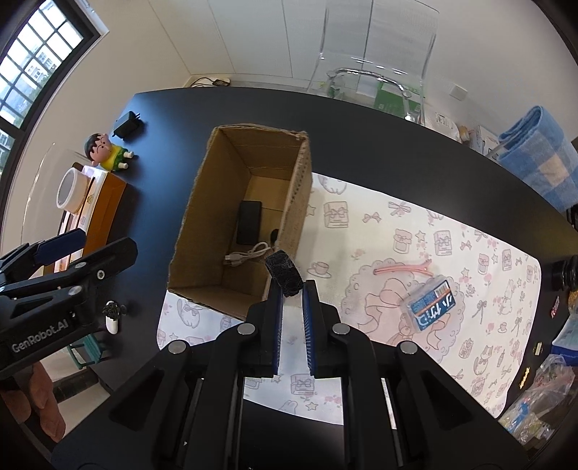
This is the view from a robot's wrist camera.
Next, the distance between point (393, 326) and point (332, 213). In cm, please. 19.9 centimetres.
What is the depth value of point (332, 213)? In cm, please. 33.1 centimetres.
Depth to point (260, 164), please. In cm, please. 31.3 centimetres.
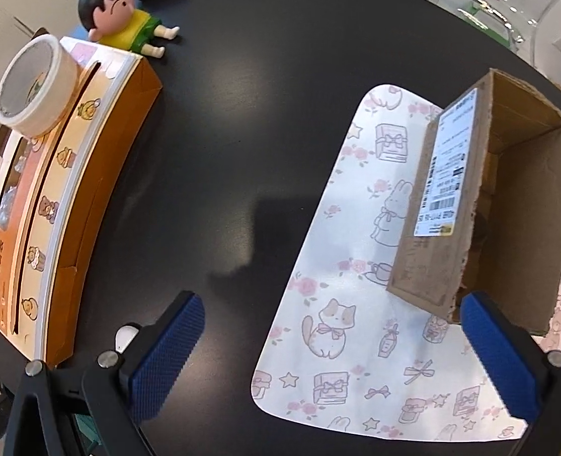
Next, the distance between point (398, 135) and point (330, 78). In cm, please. 9.7 centimetres.
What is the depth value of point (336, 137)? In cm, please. 30.2 centimetres.
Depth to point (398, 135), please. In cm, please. 30.2 centimetres.
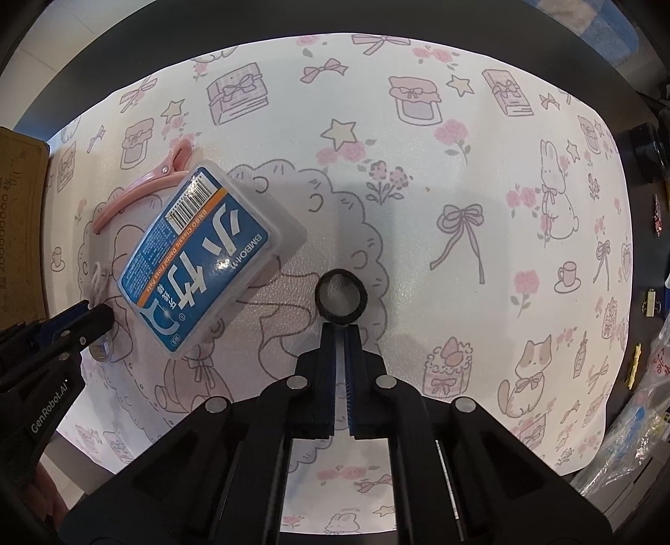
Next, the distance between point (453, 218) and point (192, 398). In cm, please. 18.5 centimetres.
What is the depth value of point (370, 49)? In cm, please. 12.0 centimetres.
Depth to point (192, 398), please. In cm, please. 12.8 centimetres.
